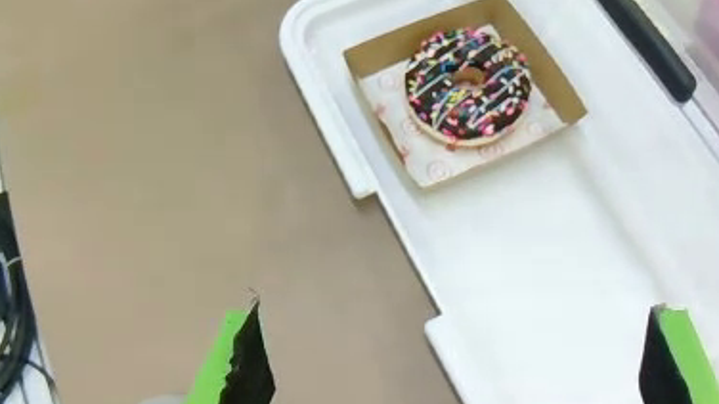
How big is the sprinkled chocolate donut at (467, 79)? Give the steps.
True span ≈ 9.1 cm
Edges: (406, 88), (530, 88)
Span in pixels = 530 − 406 = 124 px
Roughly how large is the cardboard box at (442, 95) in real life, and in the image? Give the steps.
True span ≈ 13.9 cm
Edges: (380, 127), (543, 46)
Span in pixels = √((543 − 380)² + (127 − 46)²) = 182 px
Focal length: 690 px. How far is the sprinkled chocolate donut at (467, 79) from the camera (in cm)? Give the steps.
Distance = focal length × true span / span in pixels = 690 × 9.1 / 124 = 50.6 cm
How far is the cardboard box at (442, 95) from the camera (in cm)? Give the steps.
Distance = focal length × true span / span in pixels = 690 × 13.9 / 182 = 52.7 cm
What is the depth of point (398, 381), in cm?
43.6
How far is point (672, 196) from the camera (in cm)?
50.6
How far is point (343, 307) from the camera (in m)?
0.46
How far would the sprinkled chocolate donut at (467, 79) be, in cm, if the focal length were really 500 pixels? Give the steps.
Distance = focal length × true span / span in pixels = 500 × 9.1 / 124 = 36.7 cm
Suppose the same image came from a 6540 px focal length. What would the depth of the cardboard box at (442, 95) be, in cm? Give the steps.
Distance = focal length × true span / span in pixels = 6540 × 13.9 / 182 = 499.5 cm
